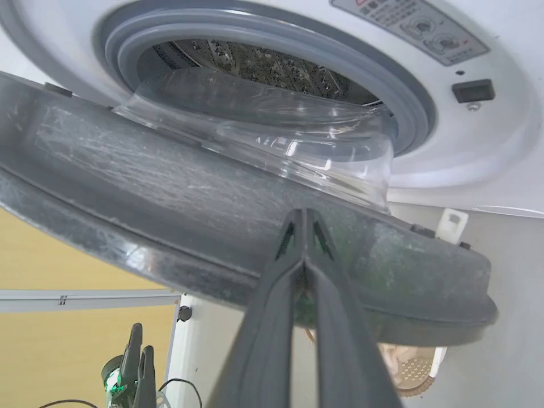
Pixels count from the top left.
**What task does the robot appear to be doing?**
It seems to be working at the open door of a front-loading washing machine, perhaps to load or unload it.

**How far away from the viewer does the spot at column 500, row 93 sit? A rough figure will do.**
6 inches.

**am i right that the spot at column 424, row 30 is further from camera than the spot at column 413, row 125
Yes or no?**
No.

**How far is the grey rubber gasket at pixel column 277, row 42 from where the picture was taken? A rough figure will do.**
7 inches.

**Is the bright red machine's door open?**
The door is open, but the machine is white.

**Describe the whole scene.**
A wrist camera looks past a dark gripper at a white front-loading machine with its round door open, showing a metal drum inside. A label with printed text is on the front of the machine. A second dark gripper, a cable and a yellowish surface are visible at the lower left, and part of a tan perforated basket shows near the bottom.

